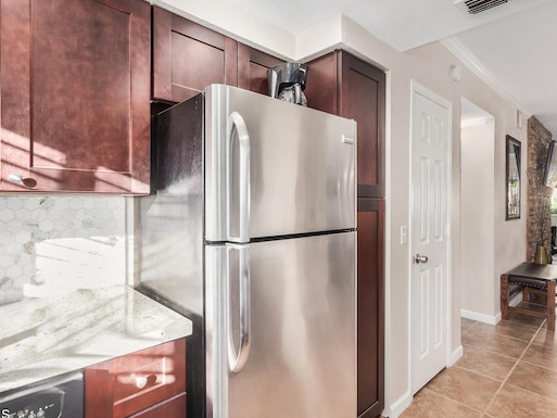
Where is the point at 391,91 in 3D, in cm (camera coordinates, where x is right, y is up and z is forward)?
(70, 73, 209)

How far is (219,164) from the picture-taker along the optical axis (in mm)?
1146

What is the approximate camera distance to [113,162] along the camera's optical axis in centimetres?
129

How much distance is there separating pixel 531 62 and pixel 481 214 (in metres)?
1.56

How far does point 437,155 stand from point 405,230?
0.74m

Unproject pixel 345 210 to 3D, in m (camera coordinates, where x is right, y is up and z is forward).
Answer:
(0.31, 0.00, 1.57)

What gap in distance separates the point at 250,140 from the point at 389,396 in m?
1.87

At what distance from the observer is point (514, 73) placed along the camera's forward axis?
132 inches

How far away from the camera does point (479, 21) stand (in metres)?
1.74

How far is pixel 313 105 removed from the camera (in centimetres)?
190

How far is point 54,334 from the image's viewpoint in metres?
1.15

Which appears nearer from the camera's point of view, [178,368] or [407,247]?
[178,368]

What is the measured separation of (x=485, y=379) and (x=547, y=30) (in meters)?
2.67

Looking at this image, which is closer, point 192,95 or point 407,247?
point 192,95

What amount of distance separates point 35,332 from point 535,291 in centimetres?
545

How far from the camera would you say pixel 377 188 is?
2.00 meters

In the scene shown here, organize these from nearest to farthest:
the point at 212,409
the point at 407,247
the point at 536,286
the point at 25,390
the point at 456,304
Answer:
the point at 25,390 → the point at 212,409 → the point at 407,247 → the point at 456,304 → the point at 536,286

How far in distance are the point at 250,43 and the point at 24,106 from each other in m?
1.07

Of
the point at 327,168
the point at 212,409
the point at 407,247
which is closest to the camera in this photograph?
the point at 212,409

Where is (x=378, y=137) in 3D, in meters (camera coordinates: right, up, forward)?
(0.60, 0.43, 2.01)

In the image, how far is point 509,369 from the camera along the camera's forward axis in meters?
2.77

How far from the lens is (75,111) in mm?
1196

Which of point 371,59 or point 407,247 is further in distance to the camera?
point 407,247
